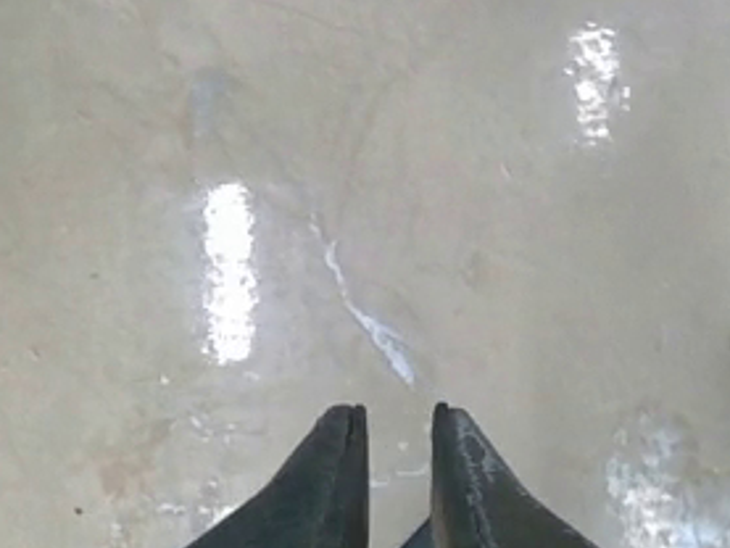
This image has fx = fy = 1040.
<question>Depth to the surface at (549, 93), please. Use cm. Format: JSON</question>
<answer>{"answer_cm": 29}</answer>
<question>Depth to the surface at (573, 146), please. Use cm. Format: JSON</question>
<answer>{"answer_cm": 29}</answer>
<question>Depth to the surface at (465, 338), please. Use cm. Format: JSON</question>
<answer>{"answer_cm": 28}</answer>
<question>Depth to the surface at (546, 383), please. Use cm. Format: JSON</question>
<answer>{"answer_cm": 27}</answer>
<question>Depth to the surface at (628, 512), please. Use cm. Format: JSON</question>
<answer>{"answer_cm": 26}</answer>
